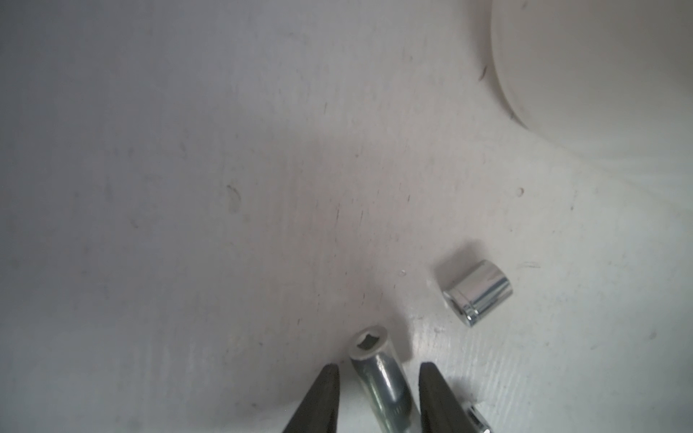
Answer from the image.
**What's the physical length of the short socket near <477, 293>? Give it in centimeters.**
About 2.5 centimeters, I think.

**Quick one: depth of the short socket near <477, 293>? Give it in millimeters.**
98 millimeters, roughly.

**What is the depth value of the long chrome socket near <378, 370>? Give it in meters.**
The long chrome socket near <378, 370> sits about 0.089 meters away.

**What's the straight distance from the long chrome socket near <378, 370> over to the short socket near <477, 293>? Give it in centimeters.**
Close to 4.8 centimeters.

